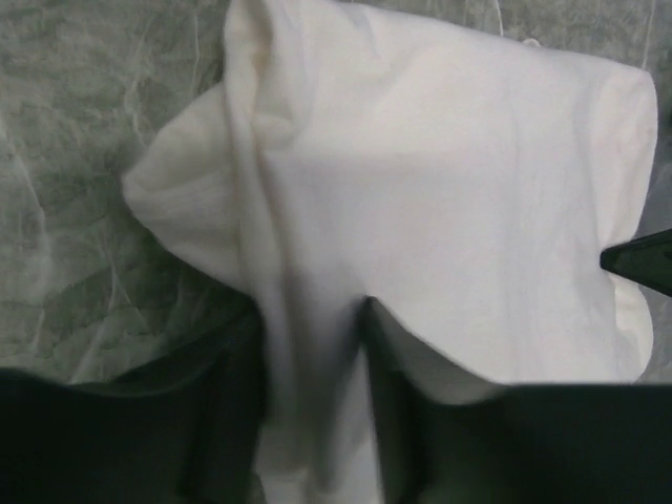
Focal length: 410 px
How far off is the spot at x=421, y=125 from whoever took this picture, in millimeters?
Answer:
In camera coordinates, the spot at x=421, y=125 has a depth of 161mm.
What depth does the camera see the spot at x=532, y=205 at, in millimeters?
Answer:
The distance from the camera to the spot at x=532, y=205 is 209mm.
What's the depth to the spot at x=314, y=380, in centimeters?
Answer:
In camera coordinates, the spot at x=314, y=380 has a depth of 13.2cm.
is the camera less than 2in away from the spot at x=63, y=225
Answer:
No.
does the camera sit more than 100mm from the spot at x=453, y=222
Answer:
Yes.
